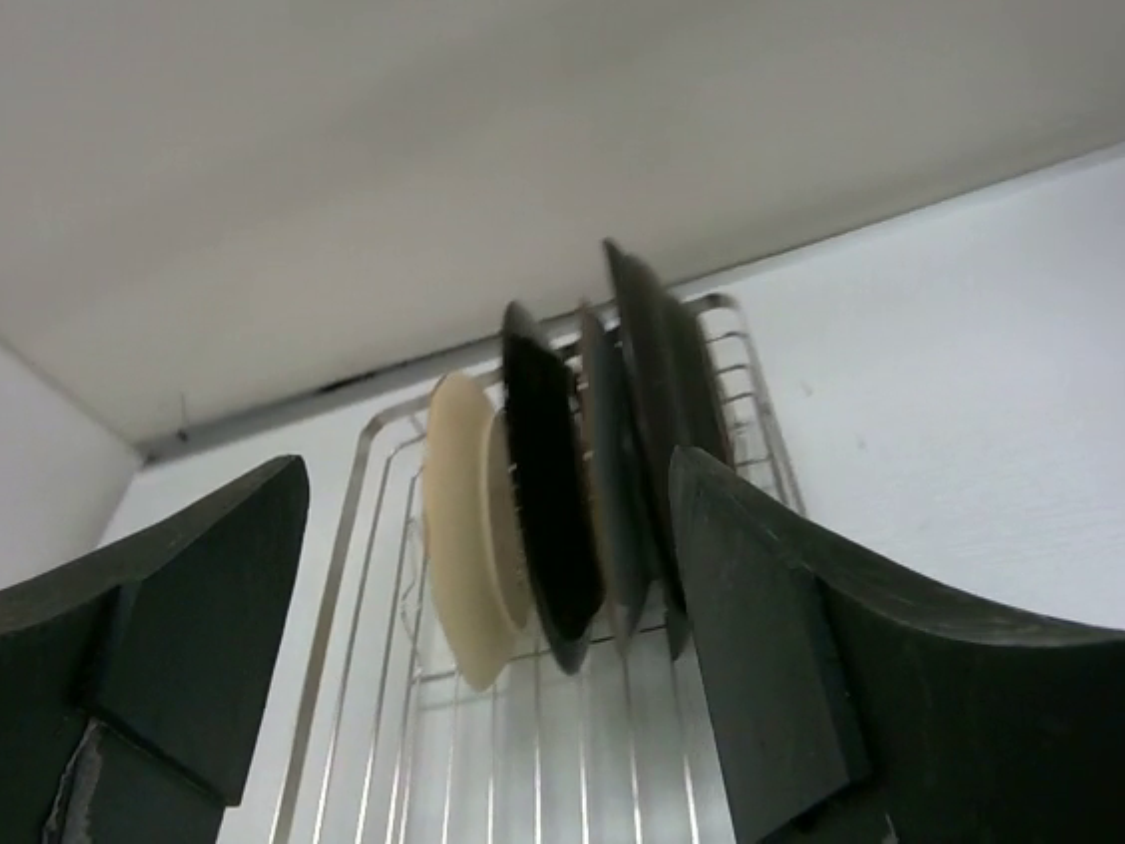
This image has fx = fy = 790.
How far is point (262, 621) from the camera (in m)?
0.127
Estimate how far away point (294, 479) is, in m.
0.150
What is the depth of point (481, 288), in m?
0.802
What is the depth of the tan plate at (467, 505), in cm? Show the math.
Actual span ≈ 17.2 cm
Edge pixels: (445, 377), (494, 676)
Apparent span = √((494 − 445)² + (676 − 377)²) = 303 px
Depth = focal length × actual span ÷ apparent span = 790 × 17.2 ÷ 303 = 44.8 cm
